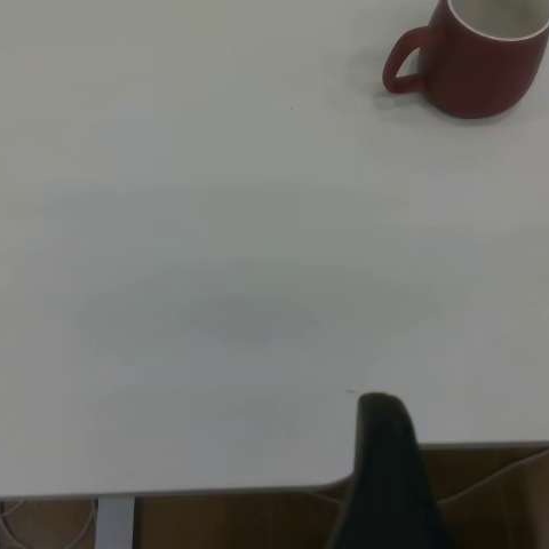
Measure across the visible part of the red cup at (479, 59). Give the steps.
Real span ≈ 11.0 cm
Edges: (388, 59), (541, 59)
Apparent span = 541 − 388 = 153 px
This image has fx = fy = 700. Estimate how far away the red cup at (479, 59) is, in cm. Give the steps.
Depth = focal length × real span ÷ apparent span = 700 × 11.0 ÷ 153 = 50.3 cm
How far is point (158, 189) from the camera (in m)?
0.539
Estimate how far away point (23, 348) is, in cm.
48.4
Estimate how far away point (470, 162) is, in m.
0.553
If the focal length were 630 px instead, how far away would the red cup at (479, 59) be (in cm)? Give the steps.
Depth = focal length × real span ÷ apparent span = 630 × 11.0 ÷ 153 = 45.3 cm
